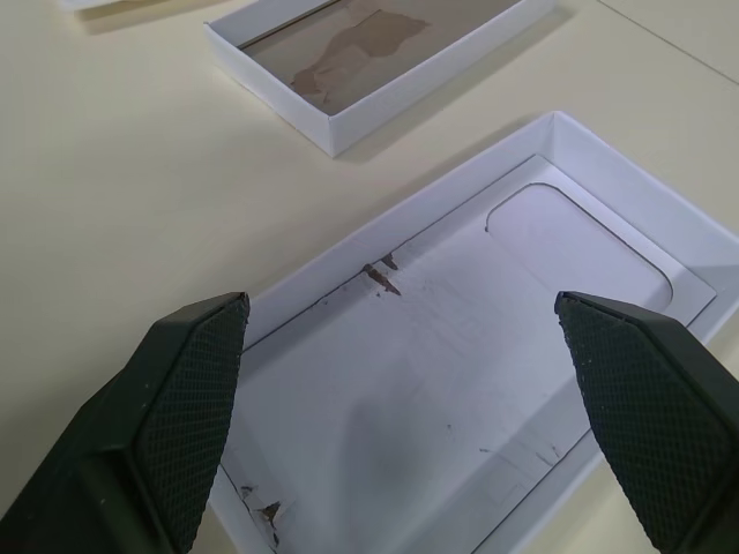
[INFO] the lid seen at column 462, row 347 vs the spot at column 467, row 492 nearer: the spot at column 467, row 492
[INFO] the box seen at column 359, row 52 z distance from camera: 230 millimeters
[INFO] depth to the spot at column 658, row 450: 67 millimeters
